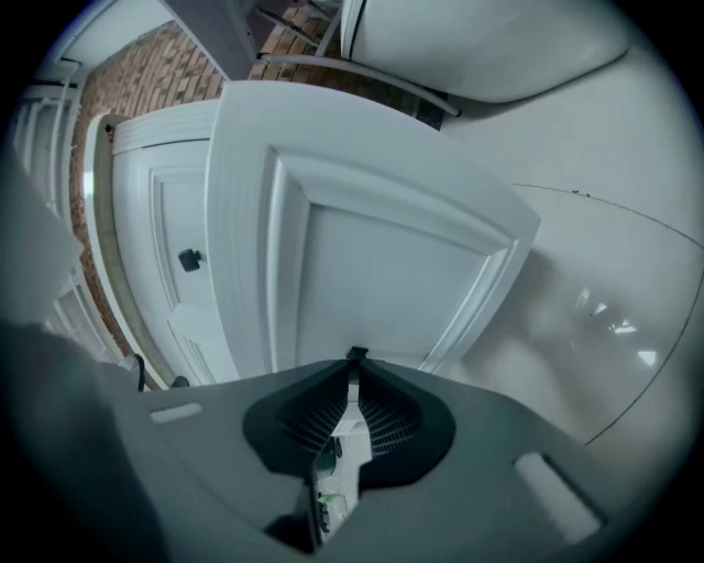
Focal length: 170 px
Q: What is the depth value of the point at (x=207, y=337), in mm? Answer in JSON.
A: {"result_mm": 241}
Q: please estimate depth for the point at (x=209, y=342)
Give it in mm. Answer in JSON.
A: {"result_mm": 247}
